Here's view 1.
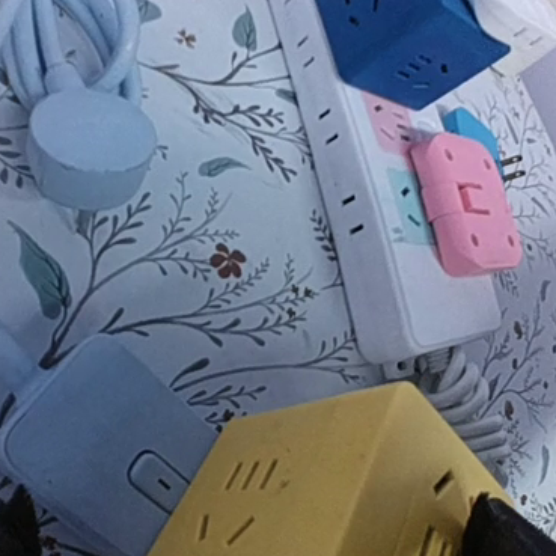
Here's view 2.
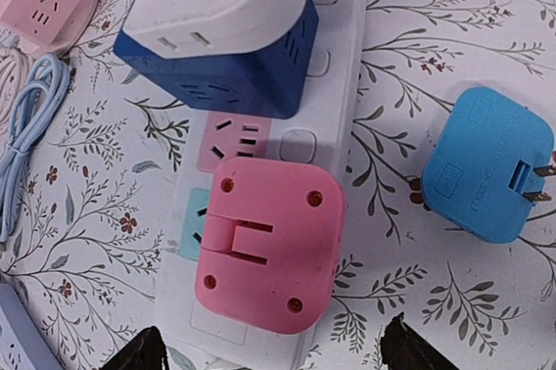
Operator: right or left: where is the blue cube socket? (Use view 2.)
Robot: right
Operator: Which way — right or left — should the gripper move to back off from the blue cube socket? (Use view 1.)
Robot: left
